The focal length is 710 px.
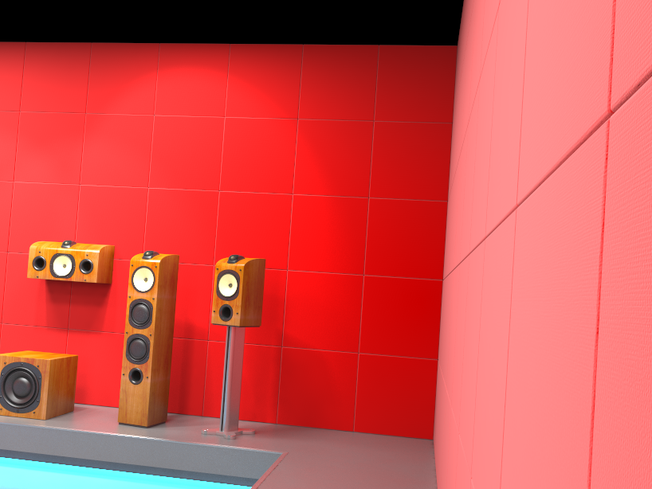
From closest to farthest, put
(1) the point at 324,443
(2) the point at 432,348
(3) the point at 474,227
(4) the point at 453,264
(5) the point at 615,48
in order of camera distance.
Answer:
1. (5) the point at 615,48
2. (3) the point at 474,227
3. (4) the point at 453,264
4. (1) the point at 324,443
5. (2) the point at 432,348

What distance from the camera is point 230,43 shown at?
4790 millimetres

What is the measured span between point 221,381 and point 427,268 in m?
1.53

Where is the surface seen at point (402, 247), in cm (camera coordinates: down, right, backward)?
(2, 48, -452)

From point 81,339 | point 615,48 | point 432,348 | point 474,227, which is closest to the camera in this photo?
point 615,48

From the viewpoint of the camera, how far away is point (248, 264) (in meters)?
4.09

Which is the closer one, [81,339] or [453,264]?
[453,264]

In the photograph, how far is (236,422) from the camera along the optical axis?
4.14 m

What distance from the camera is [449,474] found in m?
2.27

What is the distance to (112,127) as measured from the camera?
4847mm

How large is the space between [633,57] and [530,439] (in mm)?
442

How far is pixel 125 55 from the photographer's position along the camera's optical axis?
4.88m

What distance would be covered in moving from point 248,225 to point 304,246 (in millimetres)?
399

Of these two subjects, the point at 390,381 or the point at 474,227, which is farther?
the point at 390,381

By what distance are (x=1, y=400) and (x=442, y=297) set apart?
2730 millimetres

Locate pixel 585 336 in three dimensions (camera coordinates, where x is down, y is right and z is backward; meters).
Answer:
(0.07, 0.20, -0.54)

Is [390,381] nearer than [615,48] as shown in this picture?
No

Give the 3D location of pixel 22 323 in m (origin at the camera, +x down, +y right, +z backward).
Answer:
(0.55, -2.11, -4.82)

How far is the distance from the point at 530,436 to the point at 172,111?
437 centimetres

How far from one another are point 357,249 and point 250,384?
1.12m

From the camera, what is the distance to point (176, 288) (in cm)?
436

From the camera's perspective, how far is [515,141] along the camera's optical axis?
1.08 meters

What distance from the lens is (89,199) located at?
4828 millimetres
